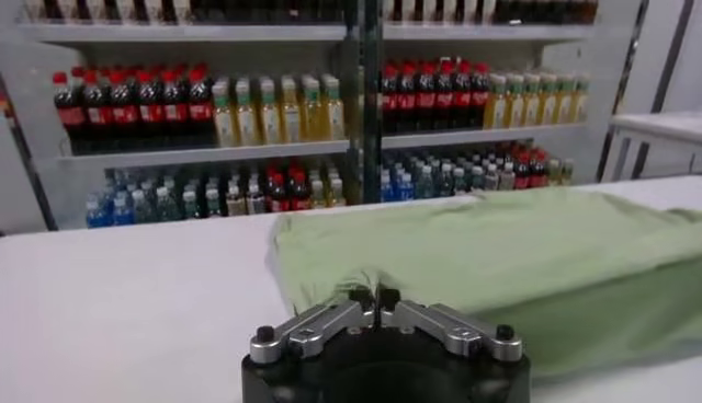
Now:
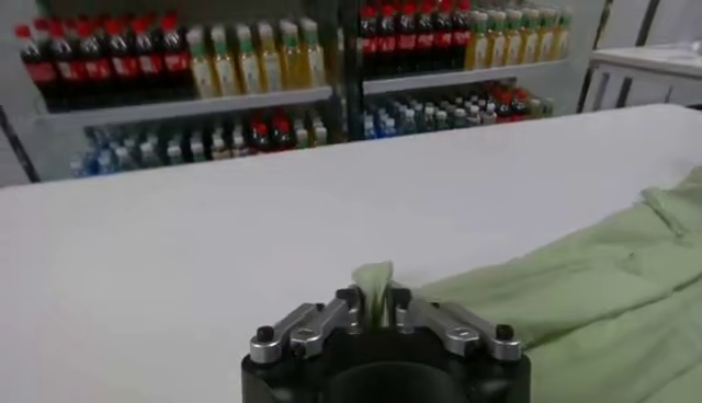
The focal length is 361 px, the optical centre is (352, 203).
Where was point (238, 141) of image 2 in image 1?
[253, 190]
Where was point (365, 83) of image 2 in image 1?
[384, 138]
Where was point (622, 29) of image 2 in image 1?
[637, 95]
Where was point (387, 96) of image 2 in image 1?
[405, 151]
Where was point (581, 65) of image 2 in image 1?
[600, 128]
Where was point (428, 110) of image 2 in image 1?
[445, 166]
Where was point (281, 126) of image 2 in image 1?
[297, 176]
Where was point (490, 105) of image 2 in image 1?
[508, 164]
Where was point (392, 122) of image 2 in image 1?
[408, 177]
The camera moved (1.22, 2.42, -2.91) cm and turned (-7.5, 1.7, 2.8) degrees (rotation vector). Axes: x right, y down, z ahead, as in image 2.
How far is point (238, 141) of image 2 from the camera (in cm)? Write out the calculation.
Match in image 1: (253, 190)
Lens distortion: small
Without the rotation = (253, 190) rotated by (7.5, -1.7, -2.8) degrees = (238, 147)
Parallax in y = 147 - 141 = 6 px, too small to triangulate
Depth ≈ 123.1 cm
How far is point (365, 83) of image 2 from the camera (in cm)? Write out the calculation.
Match in image 1: (384, 138)
Lens distortion: small
Without the rotation = (384, 138) rotated by (7.5, -1.7, -2.8) degrees = (370, 87)
Parallax in x = 370 - 365 = 5 px, too small to triangulate
Depth ≈ 124.0 cm
